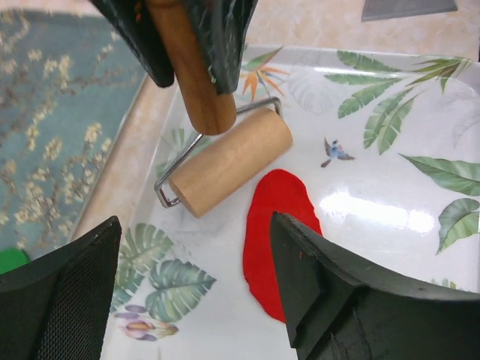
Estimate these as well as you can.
If this photo were turned upside down, which would then appear higher in it: the red dough or the brown wooden handle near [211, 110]?
1) the red dough
2) the brown wooden handle
Answer: 1) the red dough
If this were one lens of a stereo pair, which would show the smaller disparity between left and right images: the brown wooden handle or the red dough?
1) the red dough
2) the brown wooden handle
Answer: 1) the red dough
If the screen darkens row by row starting at the bottom, which of the wooden rolling pin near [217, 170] or the brown wooden handle goes dark first?
1) the brown wooden handle
2) the wooden rolling pin
Answer: 2) the wooden rolling pin
If the camera fired its flash, would the brown wooden handle catch less of that light than the red dough?
1) yes
2) no
Answer: 2) no
